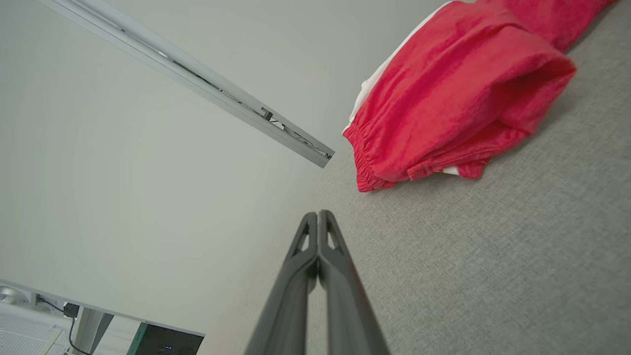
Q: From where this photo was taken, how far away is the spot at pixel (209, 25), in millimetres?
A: 585 millimetres
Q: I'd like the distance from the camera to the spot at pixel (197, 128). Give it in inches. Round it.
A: 27 inches
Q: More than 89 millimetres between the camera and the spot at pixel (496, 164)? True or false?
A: True
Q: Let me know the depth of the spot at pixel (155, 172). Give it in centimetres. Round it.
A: 73 centimetres
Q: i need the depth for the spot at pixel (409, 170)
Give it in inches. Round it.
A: 8 inches
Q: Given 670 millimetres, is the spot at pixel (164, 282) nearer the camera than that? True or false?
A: False
